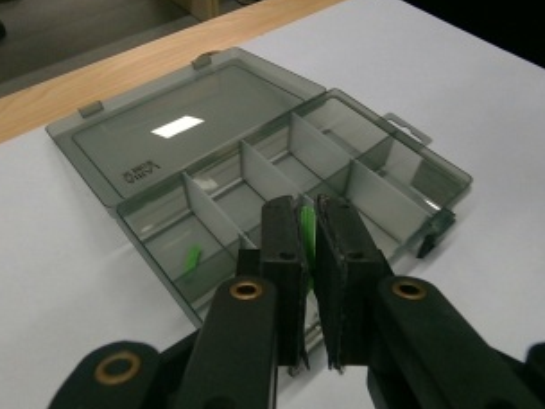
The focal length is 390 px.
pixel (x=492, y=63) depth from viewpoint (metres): 0.42
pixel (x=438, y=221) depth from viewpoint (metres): 0.24
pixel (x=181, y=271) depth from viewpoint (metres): 0.25
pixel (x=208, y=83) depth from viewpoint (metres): 0.37
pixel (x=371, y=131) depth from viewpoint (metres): 0.30
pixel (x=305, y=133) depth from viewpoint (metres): 0.30
